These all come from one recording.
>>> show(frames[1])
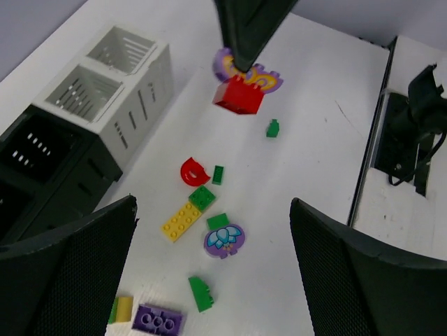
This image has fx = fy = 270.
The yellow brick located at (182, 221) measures 3.0 cm across.
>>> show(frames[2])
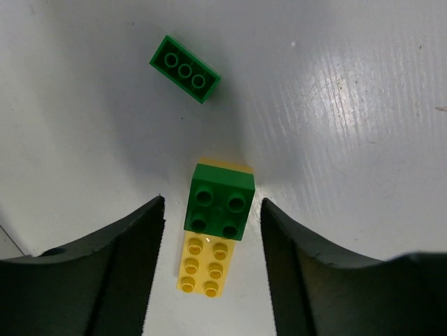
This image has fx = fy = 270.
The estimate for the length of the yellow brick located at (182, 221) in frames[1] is 6.6 cm.
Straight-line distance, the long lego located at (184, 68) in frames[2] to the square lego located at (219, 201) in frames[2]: 6.8 cm.
